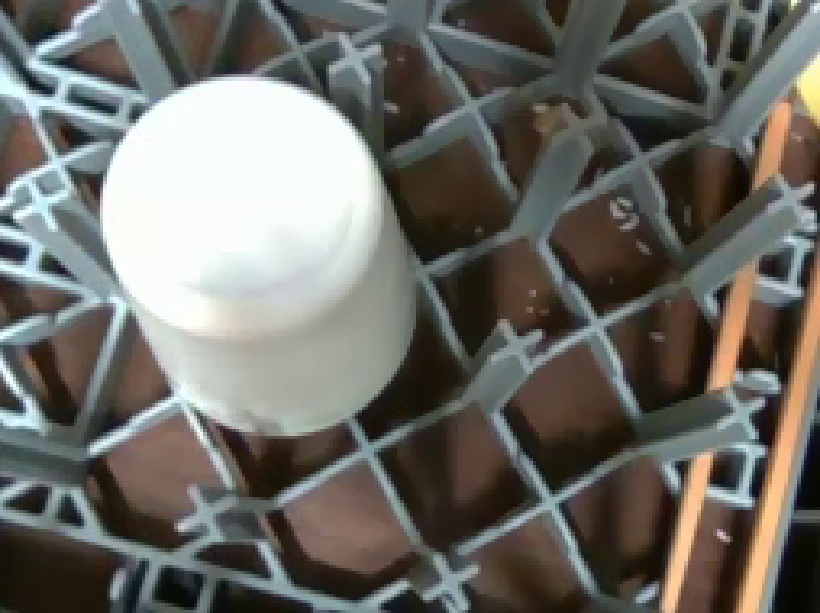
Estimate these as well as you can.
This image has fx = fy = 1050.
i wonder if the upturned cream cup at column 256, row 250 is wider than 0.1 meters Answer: No.
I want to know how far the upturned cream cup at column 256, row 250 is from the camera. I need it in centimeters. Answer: Roughly 21.0 centimeters.
